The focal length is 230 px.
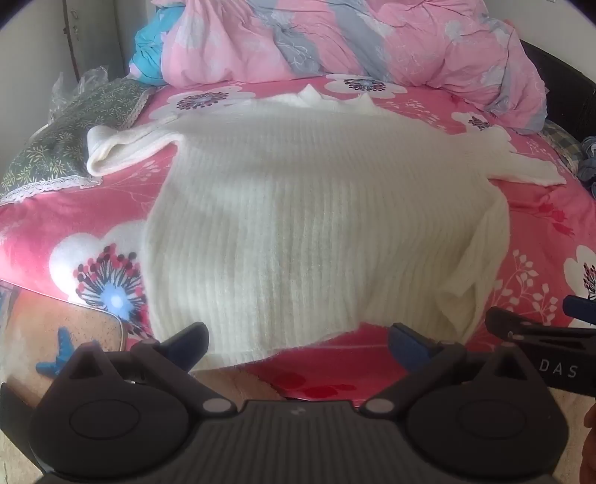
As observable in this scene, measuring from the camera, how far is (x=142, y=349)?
0.07 meters

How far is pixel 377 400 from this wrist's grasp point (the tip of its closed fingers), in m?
0.08

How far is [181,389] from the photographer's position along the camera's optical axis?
5.5 cm

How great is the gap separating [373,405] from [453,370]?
4.1 centimetres

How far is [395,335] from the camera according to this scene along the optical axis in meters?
0.11

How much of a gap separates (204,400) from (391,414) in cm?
5.2

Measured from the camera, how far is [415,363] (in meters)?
0.09

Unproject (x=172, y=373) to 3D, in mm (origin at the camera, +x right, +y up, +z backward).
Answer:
(-43, -43, -63)

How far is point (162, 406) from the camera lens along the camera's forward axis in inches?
1.74

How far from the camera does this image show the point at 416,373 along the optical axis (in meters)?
0.06

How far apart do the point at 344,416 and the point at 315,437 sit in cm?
1.1

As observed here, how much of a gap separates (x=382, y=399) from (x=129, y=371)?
93 mm

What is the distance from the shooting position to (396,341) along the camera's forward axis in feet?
0.36

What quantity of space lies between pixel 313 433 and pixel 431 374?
0.05 metres

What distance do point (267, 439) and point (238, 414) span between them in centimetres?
1.4

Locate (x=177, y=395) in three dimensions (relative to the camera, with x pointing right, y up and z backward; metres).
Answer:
(-0.037, -0.045, -0.053)

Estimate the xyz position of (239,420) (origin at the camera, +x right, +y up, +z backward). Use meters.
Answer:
(-0.014, -0.043, -0.045)

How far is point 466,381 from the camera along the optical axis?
63 millimetres

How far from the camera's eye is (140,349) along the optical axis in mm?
73
